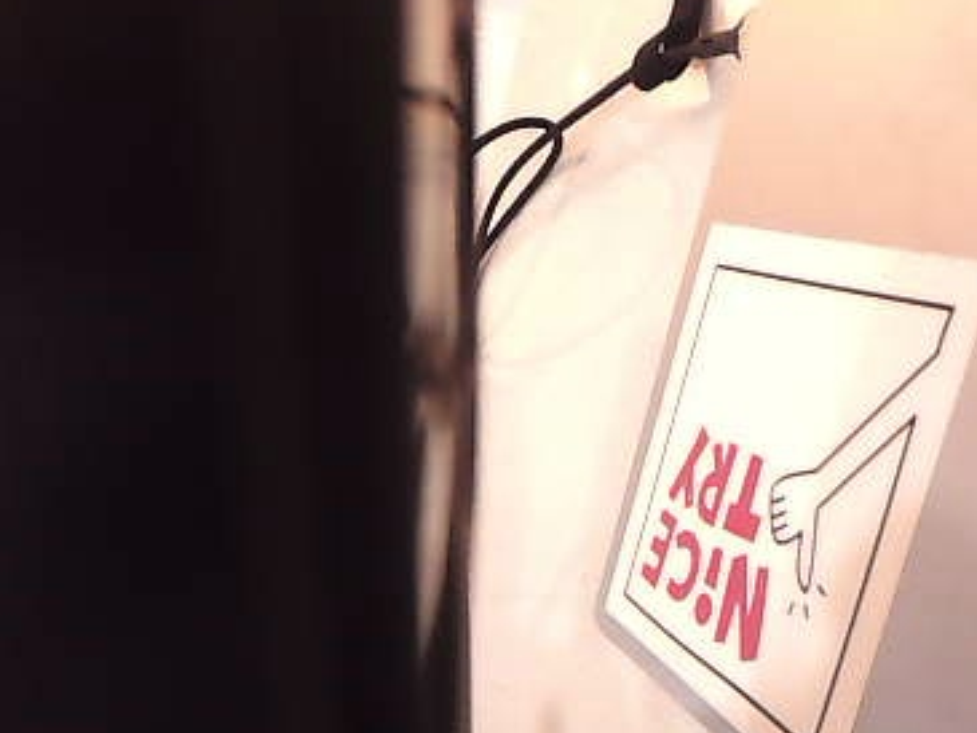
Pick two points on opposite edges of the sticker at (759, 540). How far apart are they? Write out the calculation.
Physical span ~ 9.3 cm
Edges: (706, 711), (853, 241)
Span in pixels = sqrt((853 - 706)**2 + (711 - 241)**2) = 492 px
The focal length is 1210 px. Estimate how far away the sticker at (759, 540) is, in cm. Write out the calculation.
Distance = focal length * physical span / span in pixels = 1210 * 9.3 / 492 = 22.9 cm
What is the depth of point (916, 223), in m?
0.204
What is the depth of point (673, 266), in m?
0.322
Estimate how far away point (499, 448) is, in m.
0.408
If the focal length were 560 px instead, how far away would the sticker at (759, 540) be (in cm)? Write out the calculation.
Distance = focal length * physical span / span in pixels = 560 * 9.3 / 492 = 10.6 cm
